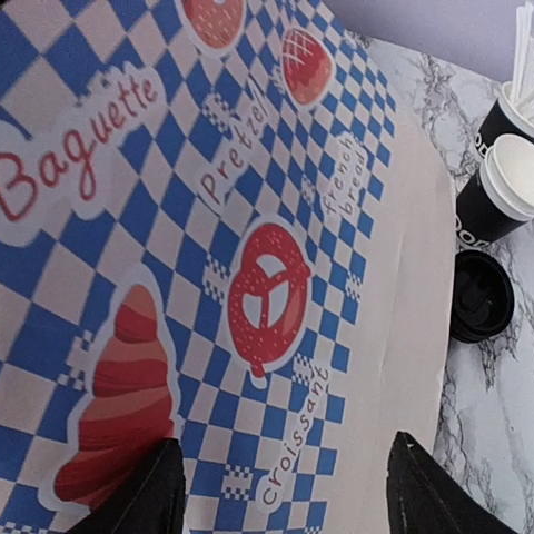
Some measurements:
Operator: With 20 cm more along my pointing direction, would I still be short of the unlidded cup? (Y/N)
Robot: Y
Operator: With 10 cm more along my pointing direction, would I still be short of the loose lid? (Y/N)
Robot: Y
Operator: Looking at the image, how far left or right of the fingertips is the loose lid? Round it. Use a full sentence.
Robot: Measured left/right from the fingertips, the loose lid sits 21 cm right.
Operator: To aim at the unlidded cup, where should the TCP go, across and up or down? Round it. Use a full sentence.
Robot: To point right at the unlidded cup, I need to shift 22 cm right and 2 cm up.
